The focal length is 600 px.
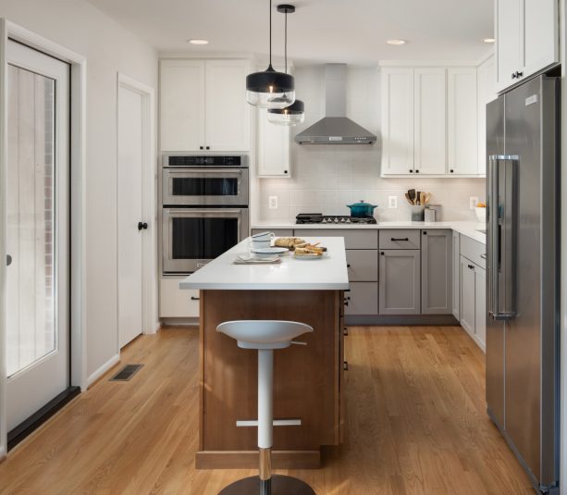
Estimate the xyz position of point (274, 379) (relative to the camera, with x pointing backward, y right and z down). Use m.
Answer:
(-2.80, -0.04, 0.61)

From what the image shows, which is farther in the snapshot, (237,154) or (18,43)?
(237,154)

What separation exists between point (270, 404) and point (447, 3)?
9.92 feet

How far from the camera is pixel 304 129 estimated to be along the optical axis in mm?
5992

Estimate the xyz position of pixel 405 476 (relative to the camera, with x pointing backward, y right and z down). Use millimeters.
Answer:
(-2680, 542, 1018)

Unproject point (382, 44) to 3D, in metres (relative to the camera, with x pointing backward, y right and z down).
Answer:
(-5.19, 0.85, -1.74)

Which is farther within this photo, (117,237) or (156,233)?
(156,233)

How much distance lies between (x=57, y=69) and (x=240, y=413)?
7.54 ft

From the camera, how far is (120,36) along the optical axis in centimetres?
454

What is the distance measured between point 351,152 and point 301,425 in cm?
391

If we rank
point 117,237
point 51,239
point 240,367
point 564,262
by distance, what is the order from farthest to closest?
point 117,237 > point 51,239 > point 240,367 > point 564,262

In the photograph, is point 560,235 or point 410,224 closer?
point 560,235

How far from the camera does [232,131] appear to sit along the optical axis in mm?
5559

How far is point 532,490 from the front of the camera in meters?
2.53

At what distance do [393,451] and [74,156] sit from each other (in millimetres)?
2562

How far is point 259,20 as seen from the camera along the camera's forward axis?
444 cm

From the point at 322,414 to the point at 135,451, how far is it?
0.94m

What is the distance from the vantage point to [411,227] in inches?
220

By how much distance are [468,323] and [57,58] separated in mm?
3642

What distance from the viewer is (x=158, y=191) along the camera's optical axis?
5523 millimetres

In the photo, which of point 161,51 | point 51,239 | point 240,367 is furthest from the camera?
point 161,51

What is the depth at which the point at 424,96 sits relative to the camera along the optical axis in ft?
19.2

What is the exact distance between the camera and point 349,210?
623 centimetres
